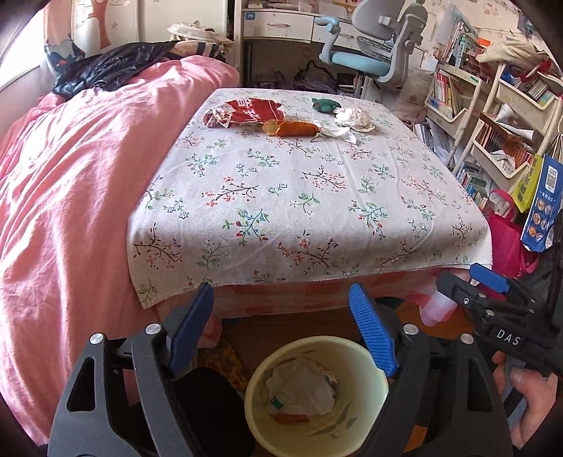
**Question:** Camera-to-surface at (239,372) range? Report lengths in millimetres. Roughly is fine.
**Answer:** 397

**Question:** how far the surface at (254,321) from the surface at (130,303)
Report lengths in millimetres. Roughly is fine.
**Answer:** 393

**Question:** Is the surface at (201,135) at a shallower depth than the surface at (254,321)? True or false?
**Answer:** true

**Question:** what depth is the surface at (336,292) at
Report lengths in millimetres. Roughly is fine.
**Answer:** 331

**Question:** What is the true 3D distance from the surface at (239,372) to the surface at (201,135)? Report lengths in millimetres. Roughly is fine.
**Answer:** 476

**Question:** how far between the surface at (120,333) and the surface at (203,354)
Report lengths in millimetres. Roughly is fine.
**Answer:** 315

